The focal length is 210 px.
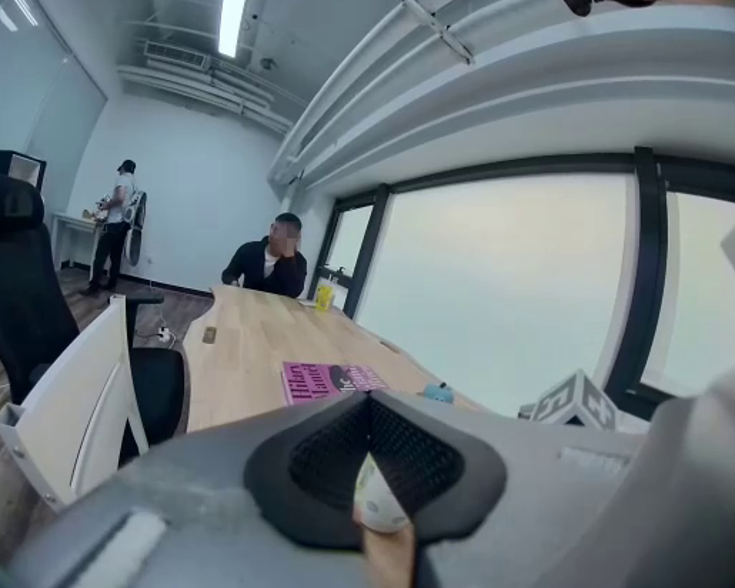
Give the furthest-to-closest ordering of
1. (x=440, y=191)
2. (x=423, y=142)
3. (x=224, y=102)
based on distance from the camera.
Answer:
(x=224, y=102) > (x=440, y=191) > (x=423, y=142)

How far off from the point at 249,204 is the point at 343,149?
6.062ft

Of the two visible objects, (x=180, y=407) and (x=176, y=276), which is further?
(x=176, y=276)

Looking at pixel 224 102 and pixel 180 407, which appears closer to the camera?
pixel 180 407

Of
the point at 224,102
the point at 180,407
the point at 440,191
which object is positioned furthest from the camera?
the point at 224,102

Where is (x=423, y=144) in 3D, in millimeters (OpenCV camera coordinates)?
(305, -789, 978)

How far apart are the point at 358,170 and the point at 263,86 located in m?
2.22

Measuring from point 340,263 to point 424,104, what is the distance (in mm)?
1545

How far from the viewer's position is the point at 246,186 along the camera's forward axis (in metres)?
2.59

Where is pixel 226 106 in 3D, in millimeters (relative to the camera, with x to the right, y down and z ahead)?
(-1872, -2475, 1917)

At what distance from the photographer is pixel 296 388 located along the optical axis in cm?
39.3

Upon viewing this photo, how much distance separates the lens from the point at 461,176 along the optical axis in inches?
42.54

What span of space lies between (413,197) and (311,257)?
1.34 meters

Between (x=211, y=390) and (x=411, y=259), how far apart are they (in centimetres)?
127.9

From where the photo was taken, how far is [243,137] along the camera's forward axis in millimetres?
2362

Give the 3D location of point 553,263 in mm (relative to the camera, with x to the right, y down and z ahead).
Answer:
(767, -113, 732)

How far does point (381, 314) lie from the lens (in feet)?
5.07

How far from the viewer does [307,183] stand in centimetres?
257.3

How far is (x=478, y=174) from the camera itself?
100.2 centimetres

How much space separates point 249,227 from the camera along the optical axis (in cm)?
276.8

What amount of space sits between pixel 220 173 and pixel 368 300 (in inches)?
108.15

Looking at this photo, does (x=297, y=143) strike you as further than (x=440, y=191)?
Yes

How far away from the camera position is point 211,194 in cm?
236.8
